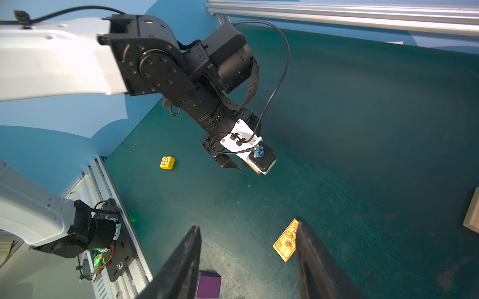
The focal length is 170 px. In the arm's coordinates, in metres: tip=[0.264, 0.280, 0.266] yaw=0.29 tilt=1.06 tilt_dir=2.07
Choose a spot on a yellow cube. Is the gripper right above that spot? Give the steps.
Yellow cube: pixel (168, 160)
Where the gripper would land: (287, 243)
Gap right in the picture ≈ -0.292 m
Gap up in the picture ≈ 0.192 m
Picture right, in the arm's axes = (cos(yaw), sin(yaw)) = (cos(0.29), sin(0.29)) = (0.958, 0.286)
Picture up, in the arm's axes = (-sin(yaw), cos(yaw)) = (-0.286, 0.958)
Move = gap right × picture right + gap up × picture up = -0.292 × (0.958, 0.286) + 0.192 × (-0.286, 0.958) = (-0.335, 0.100) m
New position = tip + move = (0.264, 0.280) + (-0.335, 0.100) = (-0.071, 0.380) m
Length of the move = √((-0.335)² + 0.100²) = 0.350 m
Lined up (within 0.02 m)? 0.350 ≥ 0.02, so no
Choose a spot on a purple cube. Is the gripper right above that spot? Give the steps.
Purple cube: pixel (208, 284)
Where the gripper would land: (287, 243)
Gap right in the picture ≈ -0.144 m
Gap up in the picture ≈ -0.057 m
Picture right, in the arm's axes = (cos(yaw), sin(yaw)) = (cos(0.29), sin(0.29)) = (0.958, 0.286)
Picture up, in the arm's axes = (-sin(yaw), cos(yaw)) = (-0.286, 0.958)
Move = gap right × picture right + gap up × picture up = -0.144 × (0.958, 0.286) + (-0.057) × (-0.286, 0.958) = (-0.122, -0.096) m
New position = tip + move = (0.264, 0.280) + (-0.122, -0.096) = (0.142, 0.184) m
Length of the move = √((-0.122)² + (-0.096)²) = 0.155 m
Lined up (within 0.02 m)? 0.155 ≥ 0.02, so no
